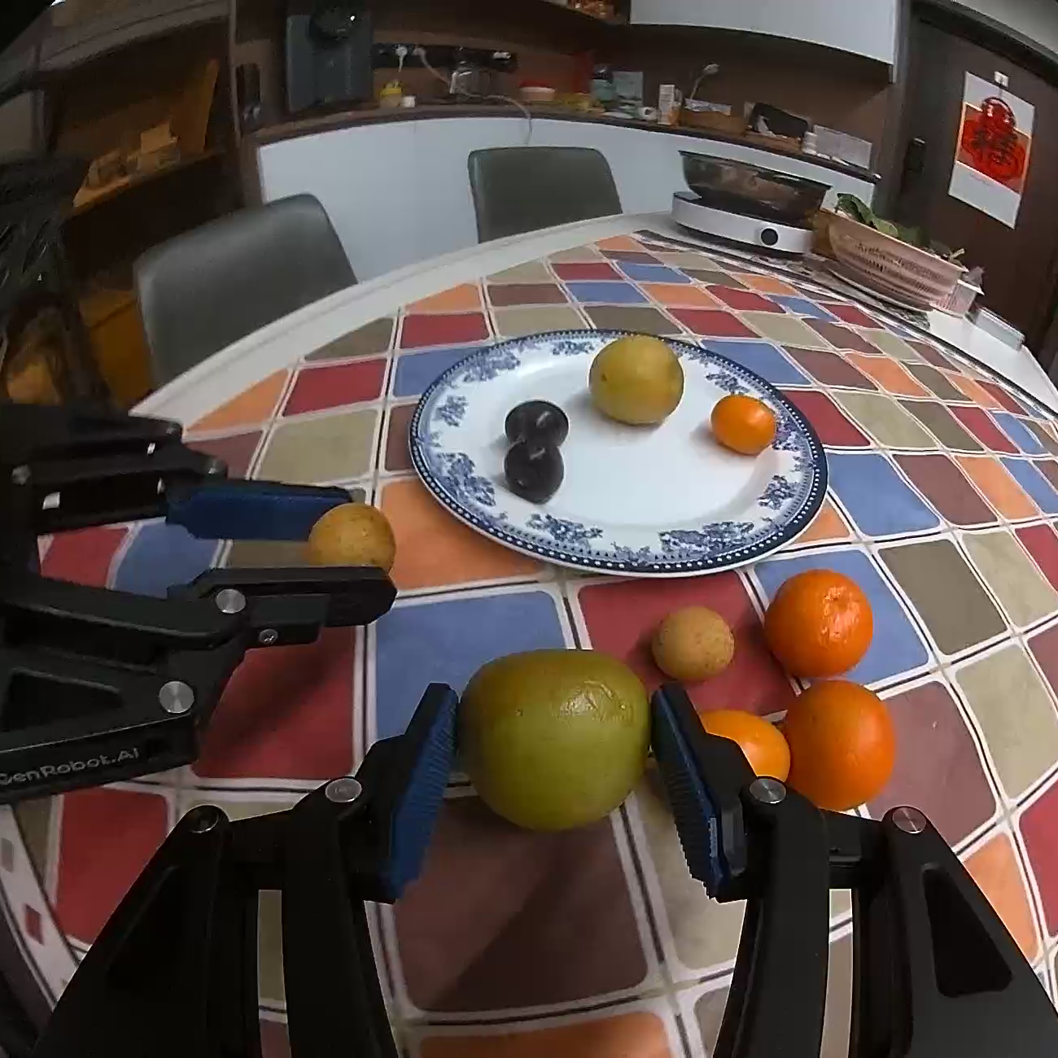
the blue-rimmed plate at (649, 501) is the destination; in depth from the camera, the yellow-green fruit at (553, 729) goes farther
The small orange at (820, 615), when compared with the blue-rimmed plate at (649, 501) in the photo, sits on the right.
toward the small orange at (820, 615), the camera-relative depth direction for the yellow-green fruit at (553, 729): farther
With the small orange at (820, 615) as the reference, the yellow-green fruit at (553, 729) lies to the left in the picture.
